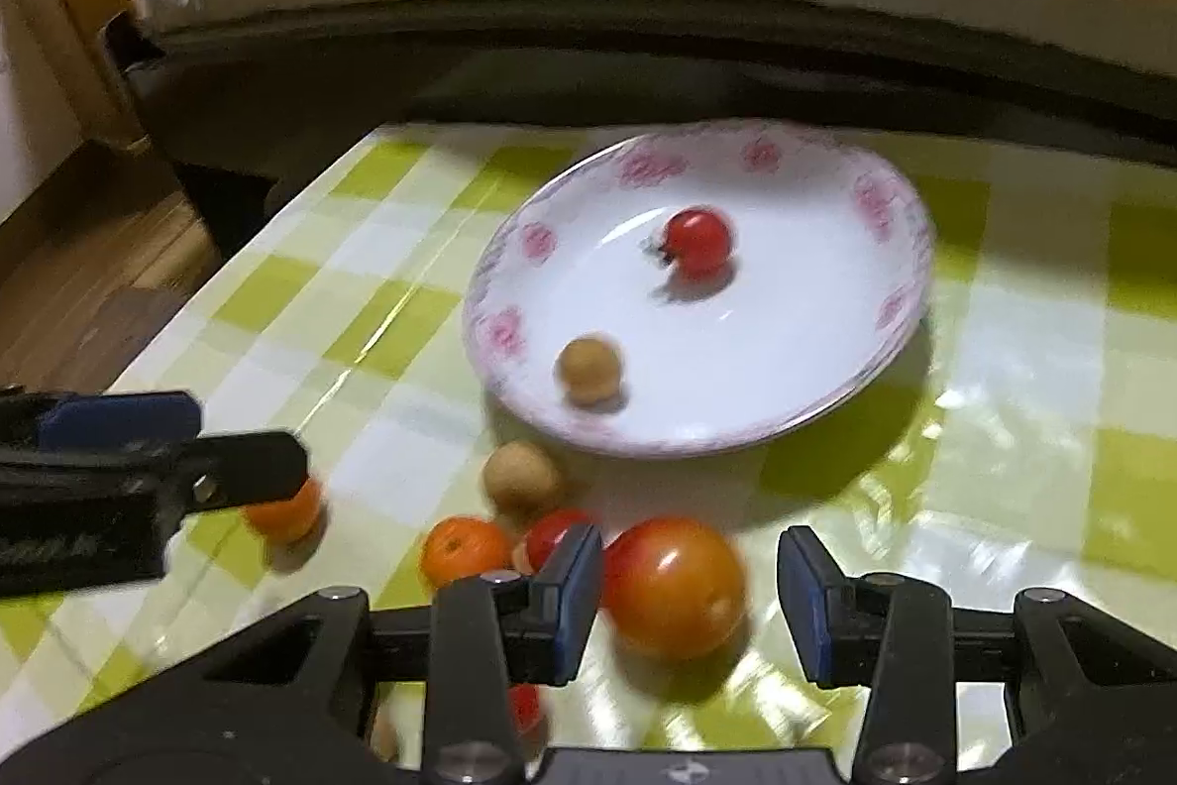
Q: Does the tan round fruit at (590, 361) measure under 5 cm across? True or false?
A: True.
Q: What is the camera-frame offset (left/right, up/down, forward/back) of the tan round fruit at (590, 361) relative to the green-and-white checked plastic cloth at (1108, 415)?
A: Left 18.5 cm, up 2.0 cm and forward 2.9 cm.
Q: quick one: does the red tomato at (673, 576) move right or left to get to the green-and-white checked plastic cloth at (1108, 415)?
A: Right.
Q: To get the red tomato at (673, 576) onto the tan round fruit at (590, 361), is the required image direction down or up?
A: Up.
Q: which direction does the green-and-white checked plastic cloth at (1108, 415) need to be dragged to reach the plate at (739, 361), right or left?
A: Left.
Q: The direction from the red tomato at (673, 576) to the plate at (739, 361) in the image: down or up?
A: Up.
